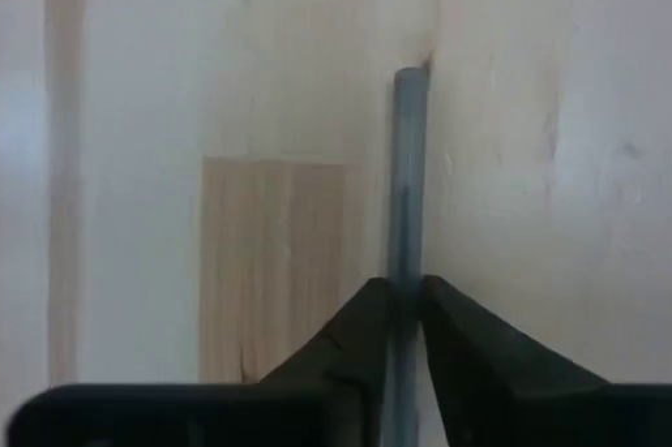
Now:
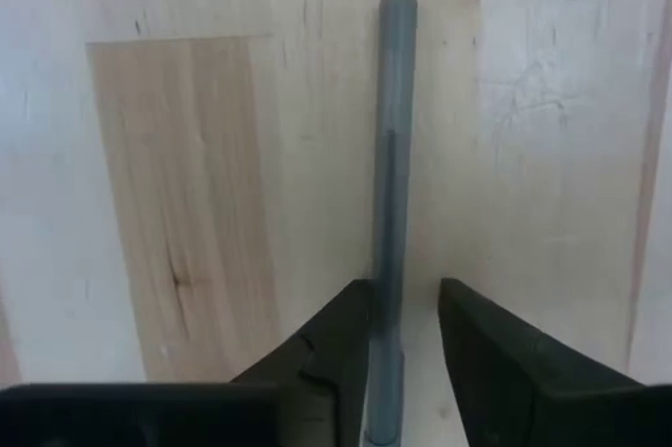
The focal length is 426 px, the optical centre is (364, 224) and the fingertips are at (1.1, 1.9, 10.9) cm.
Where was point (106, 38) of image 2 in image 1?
[221, 152]
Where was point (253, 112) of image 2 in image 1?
[340, 231]
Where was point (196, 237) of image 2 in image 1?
[270, 340]
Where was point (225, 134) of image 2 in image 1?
[311, 248]
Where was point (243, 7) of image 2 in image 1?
[342, 142]
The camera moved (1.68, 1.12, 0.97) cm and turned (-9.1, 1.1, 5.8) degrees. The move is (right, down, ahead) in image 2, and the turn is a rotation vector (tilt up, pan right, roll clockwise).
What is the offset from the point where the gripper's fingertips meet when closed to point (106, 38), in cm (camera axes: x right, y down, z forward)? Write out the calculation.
In image 1: (221, 152)
Lens distortion: small
Corrected for the turn = (221, 152) rotated by (9.1, -1.1, -5.8) degrees = (196, 95)
Parallax in x = 196 - 106 = 90 px
Pixels from centre = 196 - 364 = -168 px
Depth = (focal length * move right - pixels from centre * move ahead) / parallax = (426 * 1.68 - (-168) * 0.97) / 90 = (715.68 - (-162.96)) / 90 = 878.64 / 90 = 9.8 cm
Right of the camera = (x - centre x) * depth / focal length = (106 - 364) * 9.8 / 426 = -5.9 cm
Down from the camera = (y - centre y) * depth / focal length = (38 - 224) * 9.8 / 426 = -4.3 cm
Offset = (right, down, depth) - fingertips = (-5.9, -4.3, 9.8) - (1.1, 1.9, 10.9) = (-7.0, -6.2, -1.1) cm
Between the fingers? no
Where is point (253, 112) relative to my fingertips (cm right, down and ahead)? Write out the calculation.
In image 1: (340, 231)
Lens distortion: small
Corrected for the turn = (340, 231) rotated by (9.1, -1.1, -5.8) degrees = (329, 166)
Parallax in x = 329 - 253 = 76 px
Pixels from centre = 329 - 364 = -35 px
Depth = (focal length * move right - pixels from centre * move ahead) / parallax = (426 * 1.68 - (-35) * 0.97) / 76 = (715.68 - (-33.95)) / 76 = 749.63 / 76 = 9.9 cm
Right of the camera = (x - centre x) * depth / focal length = (253 - 364) * 9.9 / 426 = -2.6 cm
Down from the camera = (y - centre y) * depth / focal length = (112 - 224) * 9.9 / 426 = -2.6 cm
Offset = (right, down, depth) - fingertips = (-2.6, -2.6, 9.9) - (1.1, 1.9, 10.9) = (-3.7, -4.5, -1.0) cm
Between the fingers? no
